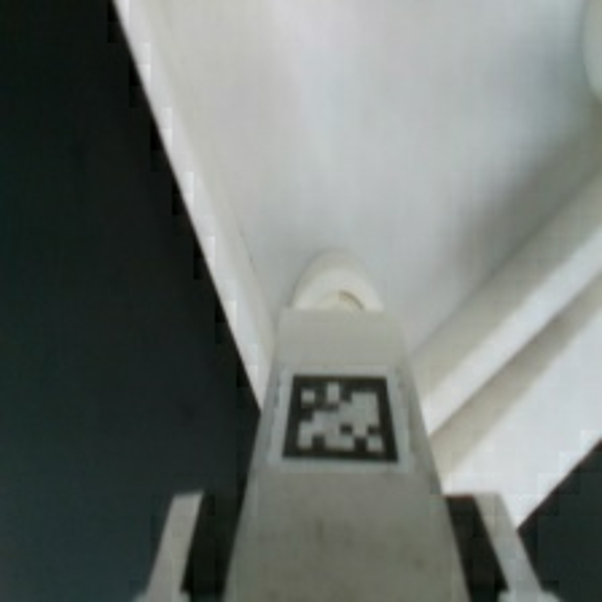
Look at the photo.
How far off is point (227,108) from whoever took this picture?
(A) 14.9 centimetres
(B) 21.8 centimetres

(A) 14.9 centimetres

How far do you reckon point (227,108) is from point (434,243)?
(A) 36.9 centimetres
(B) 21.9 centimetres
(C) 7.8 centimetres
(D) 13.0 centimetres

(C) 7.8 centimetres

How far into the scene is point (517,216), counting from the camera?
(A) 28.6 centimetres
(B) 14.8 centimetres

(B) 14.8 centimetres

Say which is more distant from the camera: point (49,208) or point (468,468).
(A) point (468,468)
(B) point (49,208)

(B) point (49,208)

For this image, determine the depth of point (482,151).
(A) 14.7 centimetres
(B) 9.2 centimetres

(A) 14.7 centimetres

